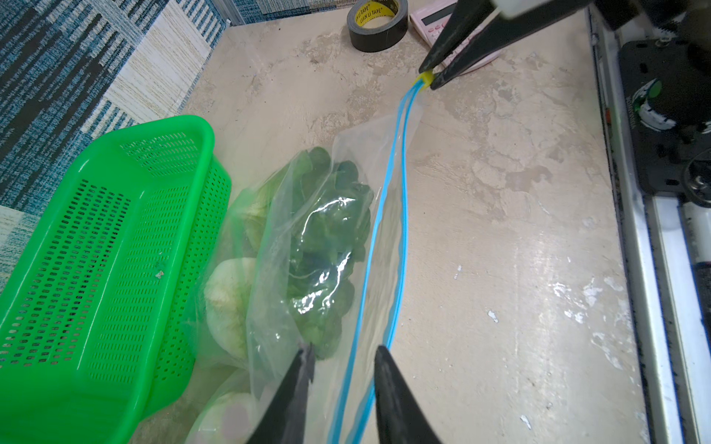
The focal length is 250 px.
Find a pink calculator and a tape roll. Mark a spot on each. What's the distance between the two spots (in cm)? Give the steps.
Pink calculator: pixel (430, 17), depth ≈ 41.6 cm
Tape roll: pixel (369, 39), depth ≈ 42.3 cm
Gap across the image ≈ 10.7 cm
Depth gap = 42.3 - 41.6 = 0.7 cm
Straight-line distance = sqrt(gap across the image^2 + depth gap^2) = sqrt(10.7^2 + 0.7^2) = 10.7 cm
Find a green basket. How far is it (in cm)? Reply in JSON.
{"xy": [97, 358], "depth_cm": 34.6}
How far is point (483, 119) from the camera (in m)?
0.334
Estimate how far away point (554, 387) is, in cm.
21.9
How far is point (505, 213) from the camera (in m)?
0.283
